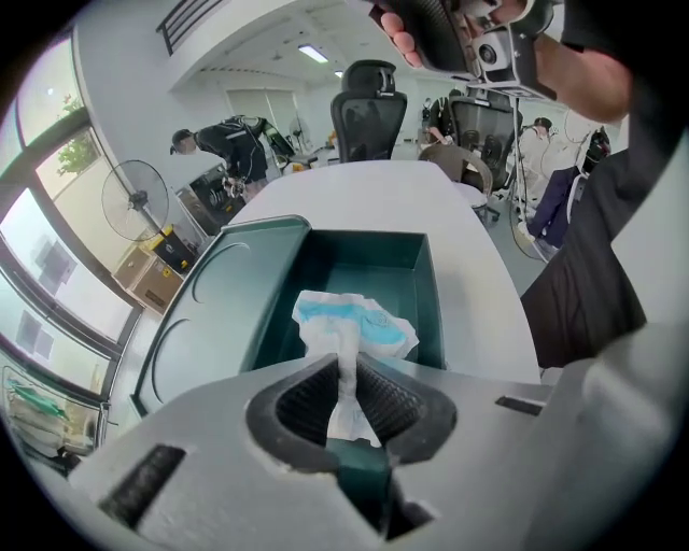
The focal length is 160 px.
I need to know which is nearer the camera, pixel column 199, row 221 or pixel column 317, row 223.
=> pixel column 317, row 223
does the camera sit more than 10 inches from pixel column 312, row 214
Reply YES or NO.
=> YES
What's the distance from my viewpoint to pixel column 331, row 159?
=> 72 inches
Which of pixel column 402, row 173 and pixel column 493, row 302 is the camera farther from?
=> pixel column 402, row 173
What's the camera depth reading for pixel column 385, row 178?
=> 15 inches
